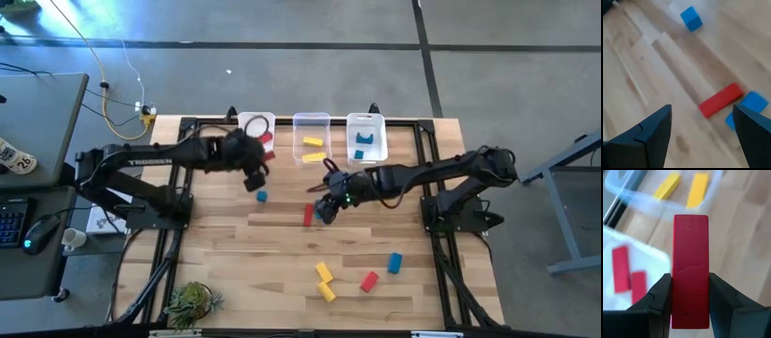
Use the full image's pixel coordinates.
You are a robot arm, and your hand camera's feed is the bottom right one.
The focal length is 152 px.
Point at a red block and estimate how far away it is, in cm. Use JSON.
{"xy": [691, 287], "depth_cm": 9.5}
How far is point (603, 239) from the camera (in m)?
0.324
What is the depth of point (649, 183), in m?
0.359
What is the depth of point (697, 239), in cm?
10.1
